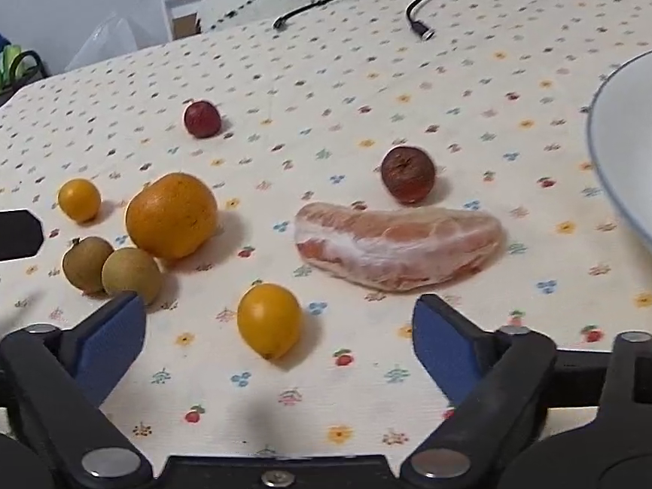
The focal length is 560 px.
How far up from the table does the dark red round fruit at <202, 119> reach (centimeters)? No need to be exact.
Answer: 2
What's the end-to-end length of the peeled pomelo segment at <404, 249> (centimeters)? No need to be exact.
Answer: 8
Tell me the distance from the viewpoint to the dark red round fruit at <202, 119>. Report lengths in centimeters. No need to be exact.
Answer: 36
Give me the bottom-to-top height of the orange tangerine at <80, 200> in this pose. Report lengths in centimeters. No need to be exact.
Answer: 2
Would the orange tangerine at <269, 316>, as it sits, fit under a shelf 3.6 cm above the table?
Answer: Yes.
